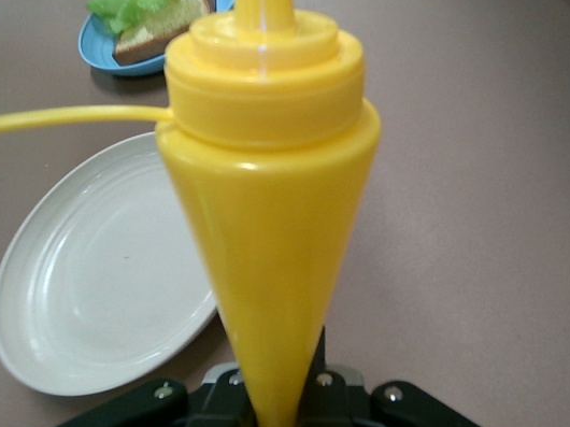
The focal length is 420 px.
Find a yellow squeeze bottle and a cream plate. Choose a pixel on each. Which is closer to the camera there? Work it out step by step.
Yellow squeeze bottle: pixel (267, 145), depth ~ 6.9 cm
Cream plate: pixel (101, 288), depth ~ 29.7 cm
Depths: 6.9 < 29.7
Closer to the camera: yellow squeeze bottle
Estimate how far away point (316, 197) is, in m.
0.072
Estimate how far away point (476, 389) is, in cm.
20.9
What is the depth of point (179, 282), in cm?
28.2
